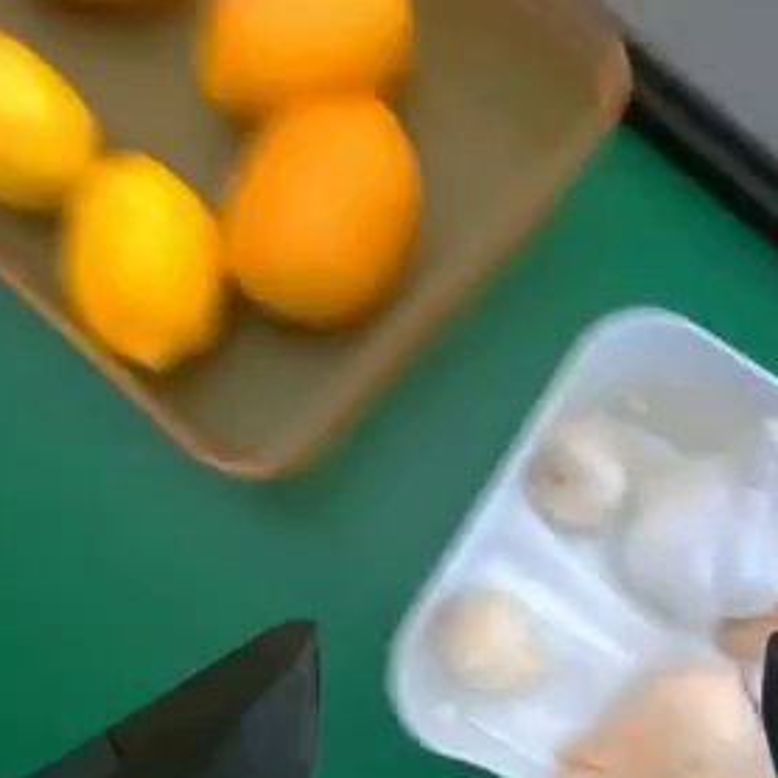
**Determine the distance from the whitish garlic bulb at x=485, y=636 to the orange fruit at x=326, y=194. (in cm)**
They're about 15 cm apart.

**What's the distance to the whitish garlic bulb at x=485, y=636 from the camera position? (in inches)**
That's 12 in.

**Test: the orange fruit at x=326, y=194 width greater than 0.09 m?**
no

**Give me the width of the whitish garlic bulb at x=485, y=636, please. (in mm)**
31 mm, roughly.

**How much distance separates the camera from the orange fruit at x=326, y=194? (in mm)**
281 mm, roughly.

